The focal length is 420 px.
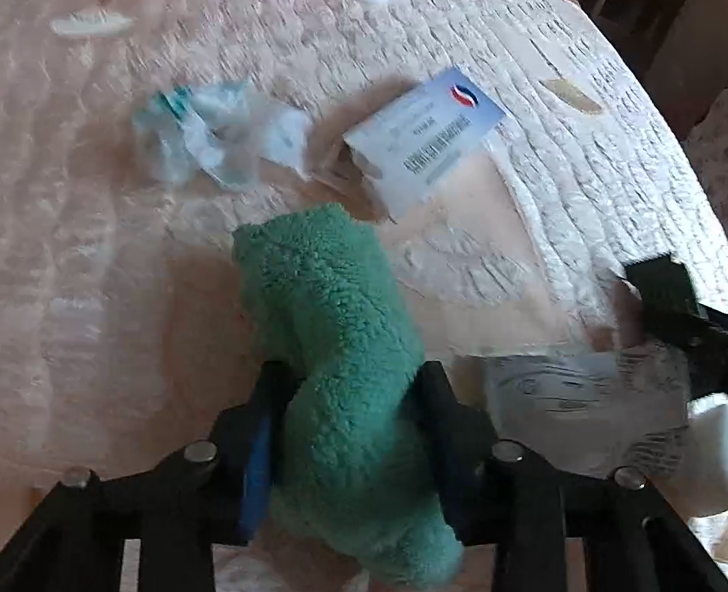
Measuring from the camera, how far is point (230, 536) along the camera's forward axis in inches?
2.58

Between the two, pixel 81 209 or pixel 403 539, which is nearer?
pixel 403 539

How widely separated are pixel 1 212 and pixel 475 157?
0.817ft

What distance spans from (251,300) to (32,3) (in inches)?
13.02

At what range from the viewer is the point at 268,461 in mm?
89

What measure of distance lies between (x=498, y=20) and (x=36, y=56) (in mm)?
396

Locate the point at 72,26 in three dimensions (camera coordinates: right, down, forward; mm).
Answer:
(-199, -181, 190)

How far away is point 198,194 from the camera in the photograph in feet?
0.548

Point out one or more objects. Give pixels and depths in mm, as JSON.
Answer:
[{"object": "green fleece cloth", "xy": [341, 343], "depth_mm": 108}]

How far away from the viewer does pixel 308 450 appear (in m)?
0.091

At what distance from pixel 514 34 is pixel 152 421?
0.417 m

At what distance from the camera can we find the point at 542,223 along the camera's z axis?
0.217m

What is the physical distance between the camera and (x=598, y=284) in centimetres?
21.2

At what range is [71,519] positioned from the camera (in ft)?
0.178

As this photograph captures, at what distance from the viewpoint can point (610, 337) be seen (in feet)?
0.651

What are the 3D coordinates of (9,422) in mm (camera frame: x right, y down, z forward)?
(-128, 50, 107)

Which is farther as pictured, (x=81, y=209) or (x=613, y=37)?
(x=613, y=37)

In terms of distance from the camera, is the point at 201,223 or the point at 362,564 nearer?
the point at 362,564
